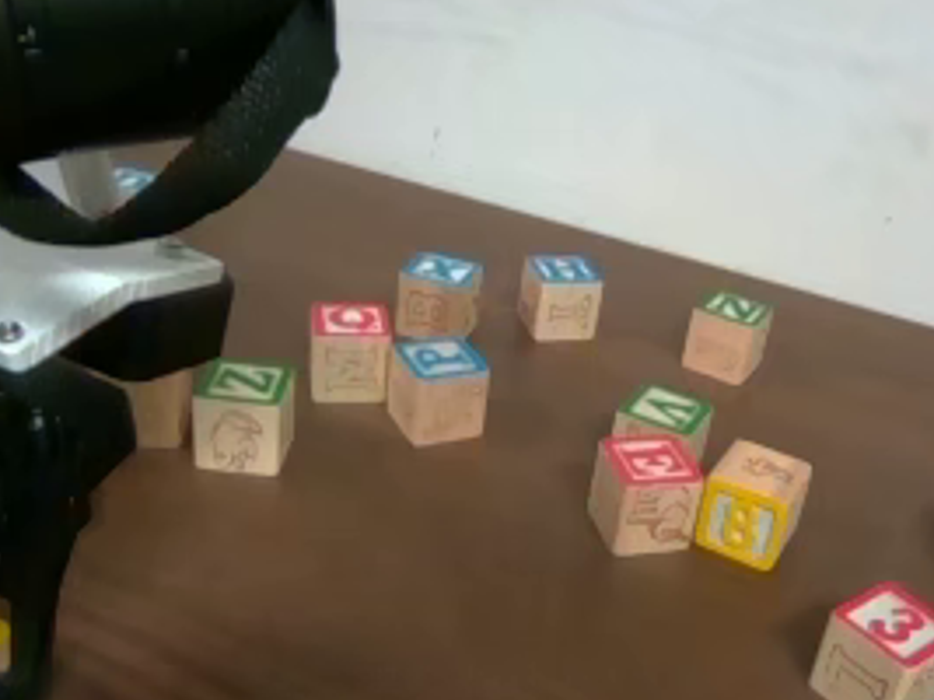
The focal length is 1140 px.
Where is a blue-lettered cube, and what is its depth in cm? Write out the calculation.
Location: (439, 379)
Endpoints: (439, 337), (439, 442)
Size in pixels = 442 - 337 = 105 px
Real size ≈ 4.1 cm
Depth = focal length · real size / size in pixels = 1140 · 4.1 / 105 = 44.5 cm
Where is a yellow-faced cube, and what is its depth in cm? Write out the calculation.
Location: (760, 484)
Endpoints: (732, 555), (772, 450)
Size in pixels = √((772 - 732)² + (555 - 450)²) = 112 px
Real size ≈ 4.0 cm
Depth = focal length · real size / size in pixels = 1140 · 4.0 / 112 = 40.7 cm
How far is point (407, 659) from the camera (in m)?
0.345
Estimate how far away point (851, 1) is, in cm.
56.2
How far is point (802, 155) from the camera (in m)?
0.601
